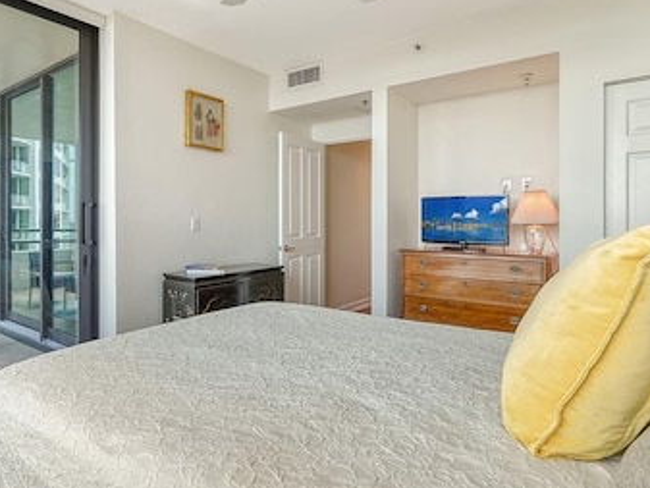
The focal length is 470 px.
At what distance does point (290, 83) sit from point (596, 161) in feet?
7.99

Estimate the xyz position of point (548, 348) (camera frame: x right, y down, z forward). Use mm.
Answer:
(368, 175, 908)

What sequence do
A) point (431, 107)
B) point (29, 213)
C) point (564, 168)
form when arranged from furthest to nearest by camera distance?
1. point (431, 107)
2. point (564, 168)
3. point (29, 213)

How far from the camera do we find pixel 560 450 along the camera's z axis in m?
0.90

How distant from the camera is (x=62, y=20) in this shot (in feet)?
9.10

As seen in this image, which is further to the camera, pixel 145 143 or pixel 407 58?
pixel 407 58

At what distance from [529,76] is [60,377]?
3.84 m

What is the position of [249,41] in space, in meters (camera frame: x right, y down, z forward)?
(-0.62, -1.63, 3.60)

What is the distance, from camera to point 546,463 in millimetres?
897

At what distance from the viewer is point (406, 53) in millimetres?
3803

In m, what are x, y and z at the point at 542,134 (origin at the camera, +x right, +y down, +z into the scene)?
(1.67, -0.90, 4.10)

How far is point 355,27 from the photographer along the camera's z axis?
349cm

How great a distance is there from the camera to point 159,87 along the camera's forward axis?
3.28m

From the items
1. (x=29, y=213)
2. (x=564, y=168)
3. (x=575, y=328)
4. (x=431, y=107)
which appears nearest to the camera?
(x=575, y=328)

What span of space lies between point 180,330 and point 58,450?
77 centimetres

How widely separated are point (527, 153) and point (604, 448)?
3.63m

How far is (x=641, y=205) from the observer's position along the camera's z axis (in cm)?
332

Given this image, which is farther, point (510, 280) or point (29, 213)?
point (510, 280)

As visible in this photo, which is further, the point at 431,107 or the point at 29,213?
the point at 431,107

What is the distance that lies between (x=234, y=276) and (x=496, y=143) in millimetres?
2489

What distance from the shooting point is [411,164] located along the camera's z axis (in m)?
4.42

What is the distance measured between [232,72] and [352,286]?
309cm

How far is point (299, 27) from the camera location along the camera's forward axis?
11.3 ft
